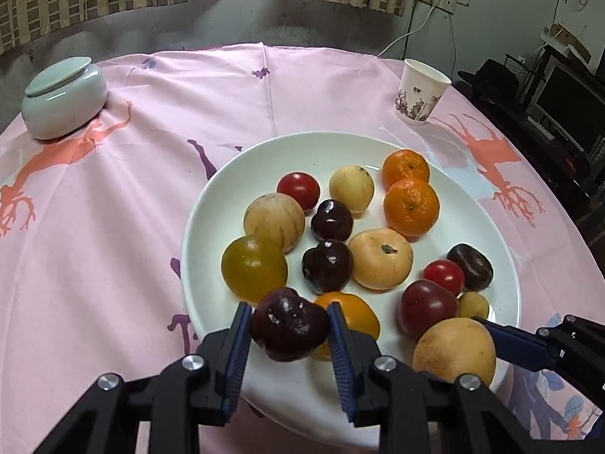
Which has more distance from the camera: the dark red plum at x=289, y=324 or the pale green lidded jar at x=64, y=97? pale green lidded jar
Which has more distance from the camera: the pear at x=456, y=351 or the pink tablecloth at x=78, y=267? pink tablecloth
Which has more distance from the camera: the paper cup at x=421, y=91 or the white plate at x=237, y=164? paper cup
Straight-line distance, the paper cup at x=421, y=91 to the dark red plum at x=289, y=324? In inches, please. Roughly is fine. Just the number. 14
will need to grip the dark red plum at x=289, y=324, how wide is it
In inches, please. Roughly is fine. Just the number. 1
